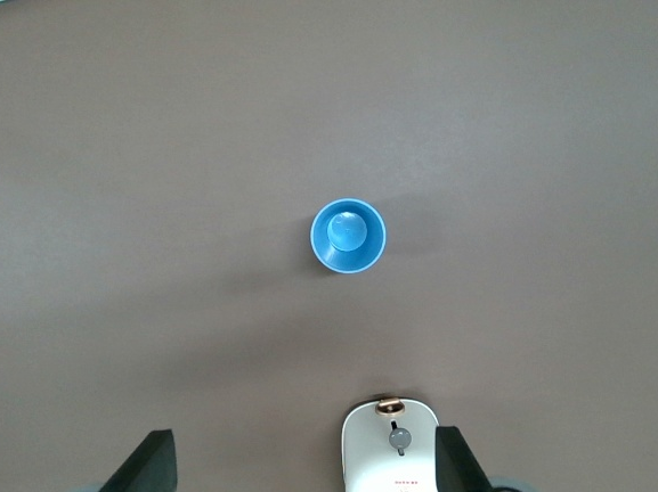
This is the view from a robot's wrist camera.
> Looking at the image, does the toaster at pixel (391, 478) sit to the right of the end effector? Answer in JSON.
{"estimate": true}
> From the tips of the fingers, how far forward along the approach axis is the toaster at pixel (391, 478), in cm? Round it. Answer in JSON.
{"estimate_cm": 31}
